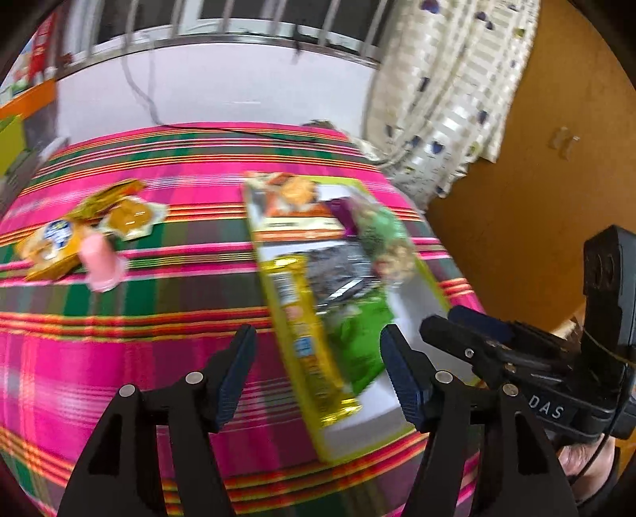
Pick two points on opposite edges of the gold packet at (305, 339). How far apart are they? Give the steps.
True size ≈ 3.2 cm
Edge pixels: (281, 349), (324, 333)
Size in pixels = √((324 - 281)² + (349 - 333)²) = 46 px
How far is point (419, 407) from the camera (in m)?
0.07
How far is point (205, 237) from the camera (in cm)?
23.0
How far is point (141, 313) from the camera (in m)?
0.16
